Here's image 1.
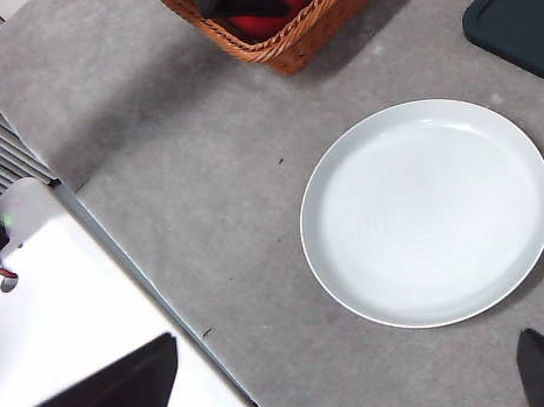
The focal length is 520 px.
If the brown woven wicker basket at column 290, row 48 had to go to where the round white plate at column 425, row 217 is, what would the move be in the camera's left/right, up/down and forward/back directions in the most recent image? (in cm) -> right by 10.7, down by 14.4, back by 5.1
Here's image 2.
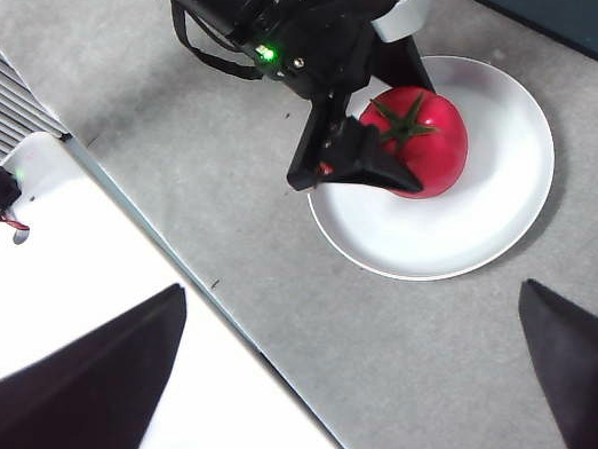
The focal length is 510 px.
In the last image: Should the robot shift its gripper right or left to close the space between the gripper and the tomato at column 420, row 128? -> right
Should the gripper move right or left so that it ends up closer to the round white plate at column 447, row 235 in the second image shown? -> right
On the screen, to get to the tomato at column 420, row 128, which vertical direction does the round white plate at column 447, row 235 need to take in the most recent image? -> up
